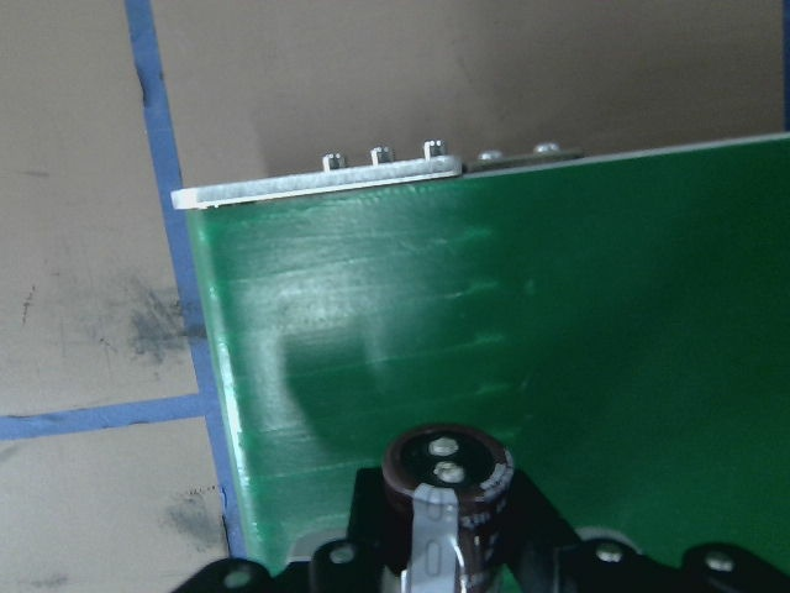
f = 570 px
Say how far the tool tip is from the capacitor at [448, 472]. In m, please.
It measures 0.035 metres.
